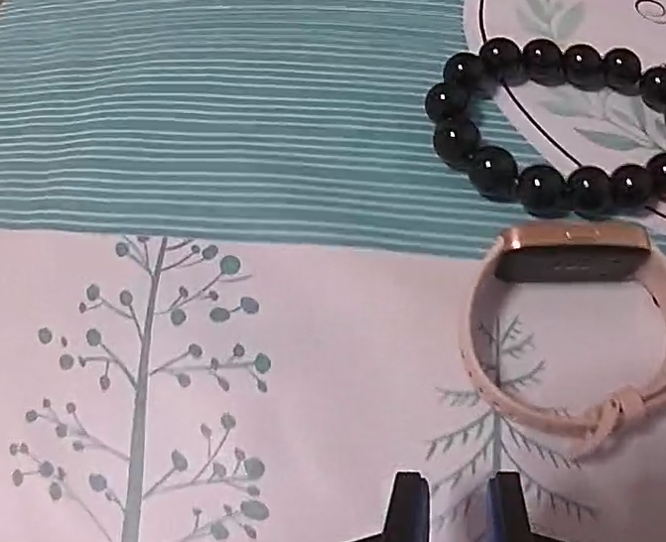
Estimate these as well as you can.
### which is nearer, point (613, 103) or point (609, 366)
Point (609, 366).

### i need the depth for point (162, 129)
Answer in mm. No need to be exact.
213 millimetres.

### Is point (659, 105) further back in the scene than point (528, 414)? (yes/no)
Yes.

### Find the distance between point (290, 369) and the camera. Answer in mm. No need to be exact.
170 millimetres.

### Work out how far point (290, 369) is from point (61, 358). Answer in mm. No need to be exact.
76 millimetres.

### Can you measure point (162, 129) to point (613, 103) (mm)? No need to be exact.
165 millimetres.

